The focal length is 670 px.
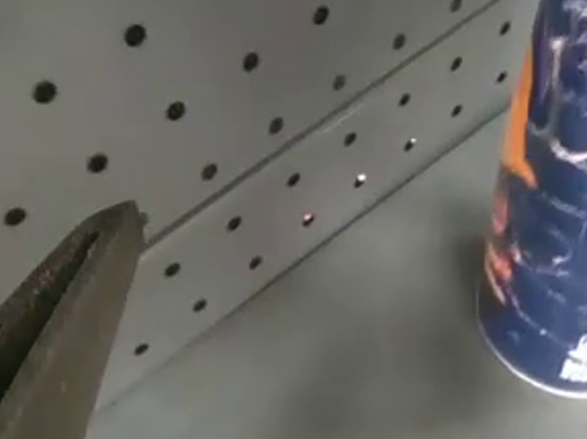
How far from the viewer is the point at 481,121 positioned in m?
0.270

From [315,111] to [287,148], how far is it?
1.4 cm

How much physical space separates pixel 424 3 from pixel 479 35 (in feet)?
0.118

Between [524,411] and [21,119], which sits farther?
[524,411]

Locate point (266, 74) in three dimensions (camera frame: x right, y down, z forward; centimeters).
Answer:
(-0.7, -4.0, 19.2)

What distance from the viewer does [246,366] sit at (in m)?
0.234

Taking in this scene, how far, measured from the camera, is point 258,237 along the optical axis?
23.0 centimetres

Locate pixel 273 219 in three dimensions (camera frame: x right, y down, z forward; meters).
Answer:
(-0.006, 0.000, 0.228)

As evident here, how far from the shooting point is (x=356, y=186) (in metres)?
0.246

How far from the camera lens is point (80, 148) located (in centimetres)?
17.2

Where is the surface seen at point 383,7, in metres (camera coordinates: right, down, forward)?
(0.027, -0.063, 0.203)

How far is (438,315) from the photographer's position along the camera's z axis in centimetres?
23.3

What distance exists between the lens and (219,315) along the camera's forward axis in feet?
0.790

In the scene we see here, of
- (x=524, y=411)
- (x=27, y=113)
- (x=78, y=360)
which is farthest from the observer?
(x=524, y=411)

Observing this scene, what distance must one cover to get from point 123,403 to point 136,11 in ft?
0.444

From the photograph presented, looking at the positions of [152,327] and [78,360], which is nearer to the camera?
[78,360]

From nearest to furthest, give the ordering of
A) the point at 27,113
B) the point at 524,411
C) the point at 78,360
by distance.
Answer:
the point at 78,360, the point at 27,113, the point at 524,411

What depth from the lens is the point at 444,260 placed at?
0.244 meters

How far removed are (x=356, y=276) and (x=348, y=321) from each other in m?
0.018

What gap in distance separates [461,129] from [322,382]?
0.115 metres

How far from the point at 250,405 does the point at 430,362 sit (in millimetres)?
63

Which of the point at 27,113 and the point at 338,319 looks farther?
the point at 338,319

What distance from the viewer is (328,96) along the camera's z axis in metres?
0.211
